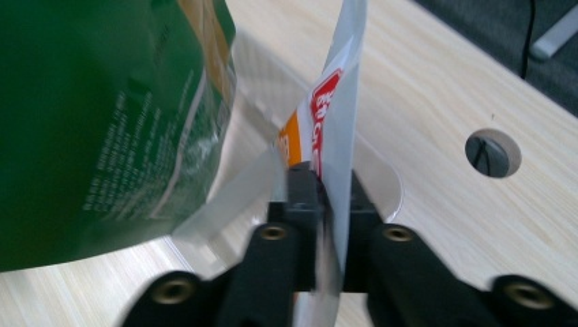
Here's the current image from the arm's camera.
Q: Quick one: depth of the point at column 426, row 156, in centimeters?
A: 27.9
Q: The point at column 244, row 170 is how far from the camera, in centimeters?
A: 28.3
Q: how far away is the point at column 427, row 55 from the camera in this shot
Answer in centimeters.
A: 31.4
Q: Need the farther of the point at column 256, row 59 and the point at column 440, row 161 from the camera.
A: point at column 440, row 161
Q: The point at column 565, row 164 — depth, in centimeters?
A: 26.8
